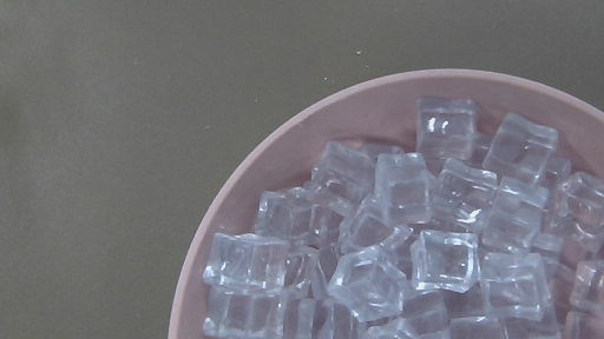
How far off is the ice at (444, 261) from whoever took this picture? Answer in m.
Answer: The distance between the lens and the ice at (444, 261) is 0.227 m.
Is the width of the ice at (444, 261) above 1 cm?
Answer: Yes
